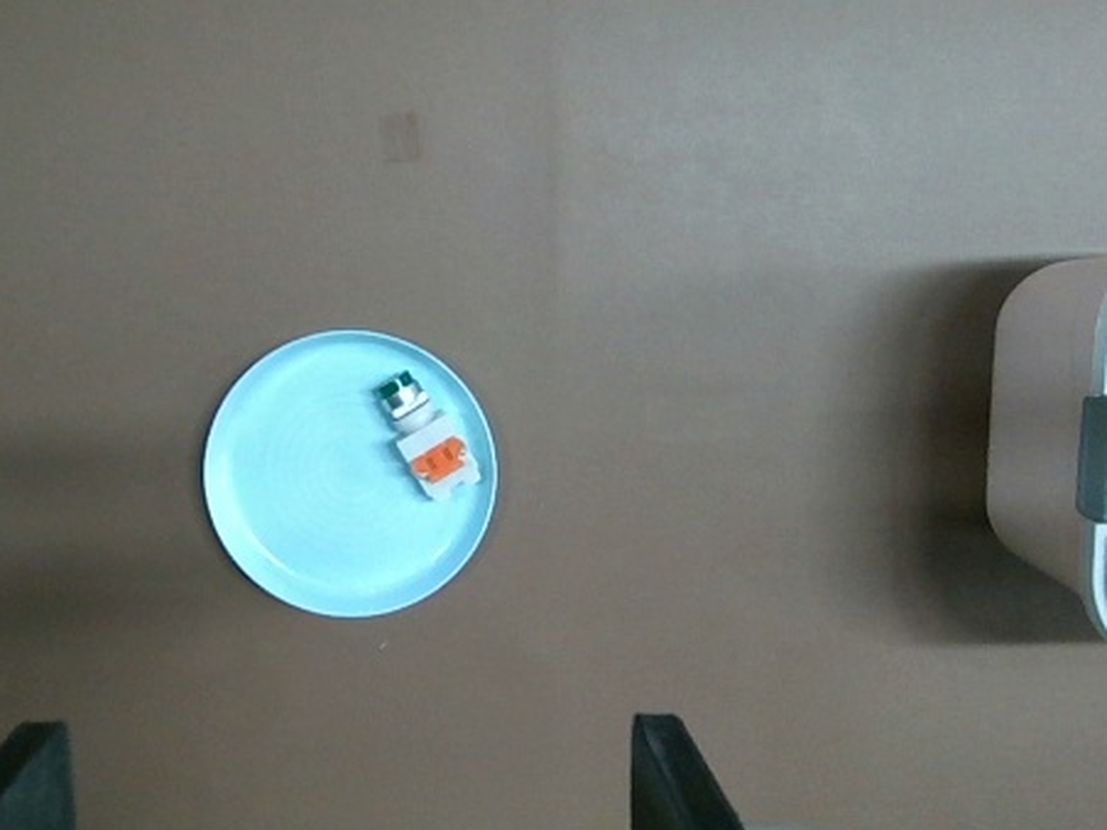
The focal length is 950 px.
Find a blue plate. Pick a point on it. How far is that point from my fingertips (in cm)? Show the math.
Where the fingertips would meet: pixel (358, 739), depth: about 16.4 cm
Blue plate: pixel (319, 510), depth: about 61.3 cm
Forward = object depth - fingertip depth = 61.3 - 16.4 = 44.9 cm
Right of the fingertips: about -5.3 cm
Down from the fingertips: about 2.1 cm
Total distance = sqrt(forward^2 + right^2 + down^2) = sqrt(44.9^2 + (-5.3)^2 + 2.1^2) = 45.3 cm
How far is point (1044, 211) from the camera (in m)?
0.604
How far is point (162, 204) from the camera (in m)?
0.594
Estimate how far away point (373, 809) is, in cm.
64.1
